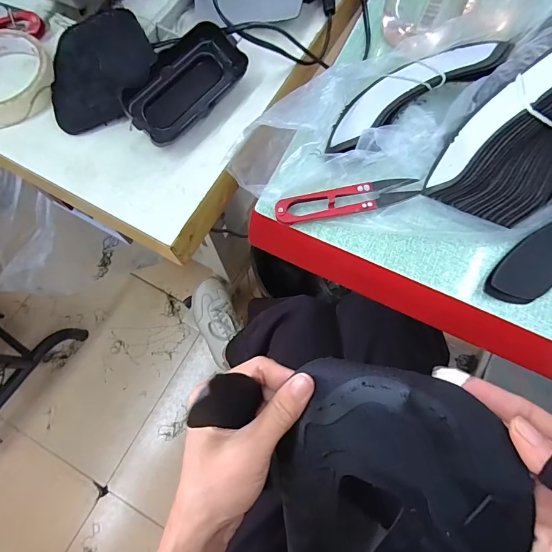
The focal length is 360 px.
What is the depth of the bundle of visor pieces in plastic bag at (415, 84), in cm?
31.2
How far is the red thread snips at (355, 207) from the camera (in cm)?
29.4
